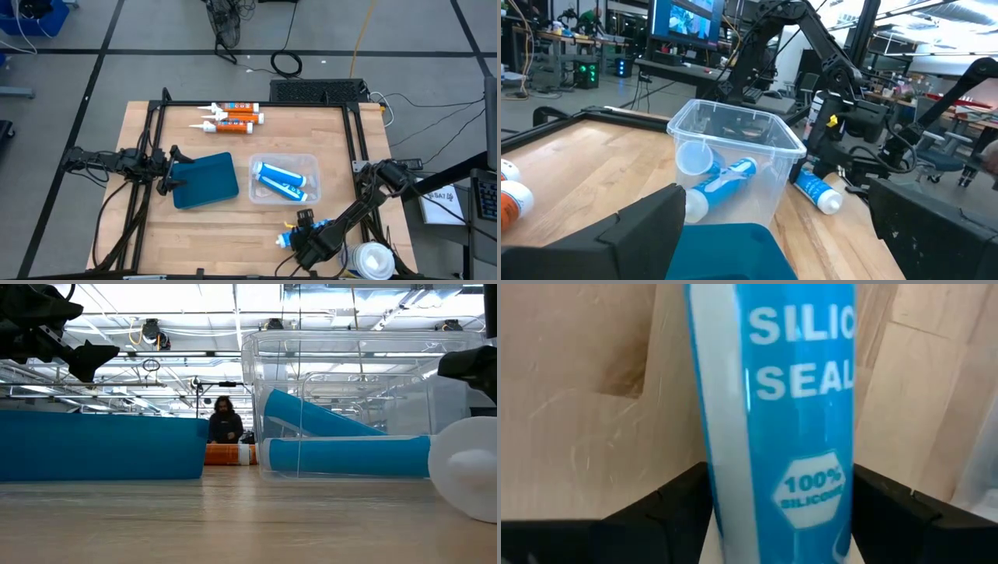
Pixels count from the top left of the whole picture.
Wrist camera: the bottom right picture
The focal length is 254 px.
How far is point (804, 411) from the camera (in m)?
0.062
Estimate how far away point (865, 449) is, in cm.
11.4
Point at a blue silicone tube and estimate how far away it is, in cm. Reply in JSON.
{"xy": [772, 424], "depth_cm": 6.2}
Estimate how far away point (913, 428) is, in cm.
11.7
